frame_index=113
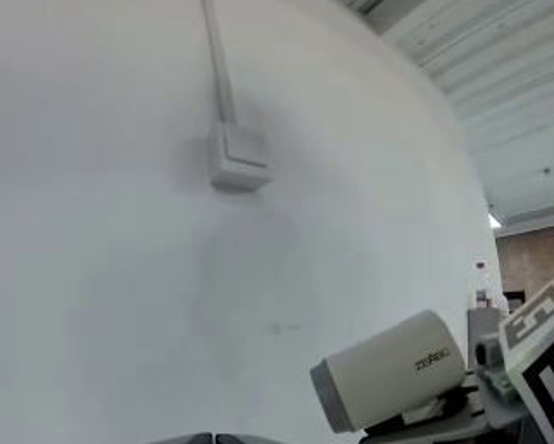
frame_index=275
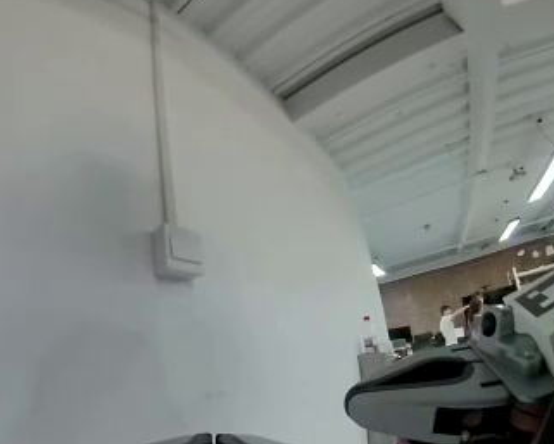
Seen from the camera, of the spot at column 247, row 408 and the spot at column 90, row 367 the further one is the spot at column 247, row 408.
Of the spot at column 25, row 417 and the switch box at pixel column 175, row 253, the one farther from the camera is the switch box at pixel column 175, row 253.
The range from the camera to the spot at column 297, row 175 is 131 centimeters.
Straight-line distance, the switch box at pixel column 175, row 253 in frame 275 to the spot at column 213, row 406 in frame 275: 29 centimeters.
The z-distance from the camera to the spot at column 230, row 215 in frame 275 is 68 centimeters.
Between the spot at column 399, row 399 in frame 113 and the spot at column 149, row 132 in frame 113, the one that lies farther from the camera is the spot at column 149, row 132 in frame 113.
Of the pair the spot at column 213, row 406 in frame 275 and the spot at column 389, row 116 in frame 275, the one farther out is the spot at column 389, row 116 in frame 275.
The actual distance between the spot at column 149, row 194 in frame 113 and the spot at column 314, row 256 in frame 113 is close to 29 centimeters.
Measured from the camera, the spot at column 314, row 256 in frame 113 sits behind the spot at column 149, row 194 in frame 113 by 14 centimeters.
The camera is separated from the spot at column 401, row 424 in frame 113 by 16 centimeters.
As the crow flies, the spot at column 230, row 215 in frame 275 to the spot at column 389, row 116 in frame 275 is 189 centimeters.
